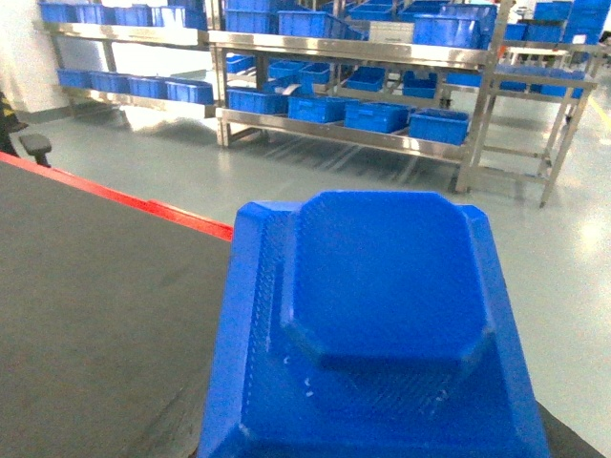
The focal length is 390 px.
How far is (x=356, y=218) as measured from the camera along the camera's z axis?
0.218 feet

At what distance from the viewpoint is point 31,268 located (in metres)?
0.465

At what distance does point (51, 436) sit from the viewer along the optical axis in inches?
11.23

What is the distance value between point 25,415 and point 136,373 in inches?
3.18

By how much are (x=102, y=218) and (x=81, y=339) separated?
0.266 m

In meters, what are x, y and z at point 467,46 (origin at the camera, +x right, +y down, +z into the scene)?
(0.876, -1.100, 2.186)

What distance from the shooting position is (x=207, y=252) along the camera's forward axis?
0.508m

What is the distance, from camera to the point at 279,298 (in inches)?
2.64

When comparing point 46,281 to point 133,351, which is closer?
point 133,351

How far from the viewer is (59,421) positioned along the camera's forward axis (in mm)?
296

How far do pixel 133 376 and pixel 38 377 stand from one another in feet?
0.255

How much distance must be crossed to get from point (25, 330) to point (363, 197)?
0.431 m

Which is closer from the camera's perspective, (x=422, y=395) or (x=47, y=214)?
(x=422, y=395)

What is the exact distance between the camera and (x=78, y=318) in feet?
1.286

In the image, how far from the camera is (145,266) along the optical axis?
477 mm

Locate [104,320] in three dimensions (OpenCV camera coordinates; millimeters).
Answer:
(-213, 83, 392)

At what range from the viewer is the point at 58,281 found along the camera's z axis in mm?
446

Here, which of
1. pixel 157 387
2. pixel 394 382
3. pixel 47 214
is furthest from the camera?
pixel 47 214

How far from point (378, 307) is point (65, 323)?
1.379 ft

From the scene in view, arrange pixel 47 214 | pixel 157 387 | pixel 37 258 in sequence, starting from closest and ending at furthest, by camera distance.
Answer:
pixel 157 387
pixel 37 258
pixel 47 214

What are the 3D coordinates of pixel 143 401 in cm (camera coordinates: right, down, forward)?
(-13.9, 13.3, 31.4)

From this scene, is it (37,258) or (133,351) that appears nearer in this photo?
(133,351)

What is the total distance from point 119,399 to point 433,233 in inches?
13.13
